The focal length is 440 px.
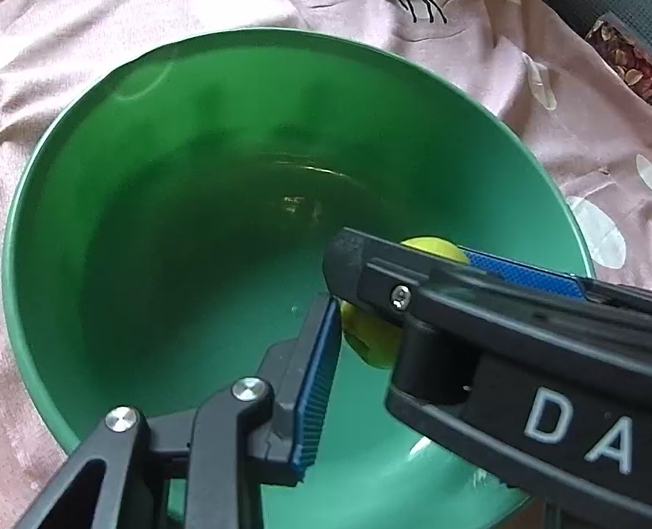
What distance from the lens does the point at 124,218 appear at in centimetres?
18.0

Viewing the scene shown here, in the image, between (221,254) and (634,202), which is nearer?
(221,254)

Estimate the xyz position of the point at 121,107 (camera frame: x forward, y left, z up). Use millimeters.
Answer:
(153, 84, 58)

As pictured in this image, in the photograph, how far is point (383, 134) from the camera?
0.214m

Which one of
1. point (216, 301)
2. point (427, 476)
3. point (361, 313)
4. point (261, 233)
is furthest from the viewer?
point (261, 233)

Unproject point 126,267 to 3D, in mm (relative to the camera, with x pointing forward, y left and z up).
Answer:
(174, 86, -4)

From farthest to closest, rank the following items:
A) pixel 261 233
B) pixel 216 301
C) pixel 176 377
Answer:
pixel 261 233 > pixel 216 301 > pixel 176 377

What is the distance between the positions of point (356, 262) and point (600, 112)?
0.476 meters

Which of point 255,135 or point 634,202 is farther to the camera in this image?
point 634,202

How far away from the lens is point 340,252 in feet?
0.387

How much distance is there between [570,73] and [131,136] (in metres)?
0.505

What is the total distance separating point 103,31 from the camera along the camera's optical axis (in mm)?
254

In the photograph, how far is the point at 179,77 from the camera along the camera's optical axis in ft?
0.552

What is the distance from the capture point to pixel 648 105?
397 millimetres

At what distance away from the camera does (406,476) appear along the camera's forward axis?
0.151m

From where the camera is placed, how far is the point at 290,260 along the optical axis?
209 millimetres

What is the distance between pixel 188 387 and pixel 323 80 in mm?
151

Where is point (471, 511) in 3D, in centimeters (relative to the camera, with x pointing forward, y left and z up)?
(10.4, -3.7, -7.1)

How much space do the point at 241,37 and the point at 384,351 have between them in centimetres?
14.3

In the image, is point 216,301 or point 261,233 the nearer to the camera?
point 216,301

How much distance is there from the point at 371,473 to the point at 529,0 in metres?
0.569

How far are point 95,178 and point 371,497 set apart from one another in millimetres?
159

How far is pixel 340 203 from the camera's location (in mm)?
226
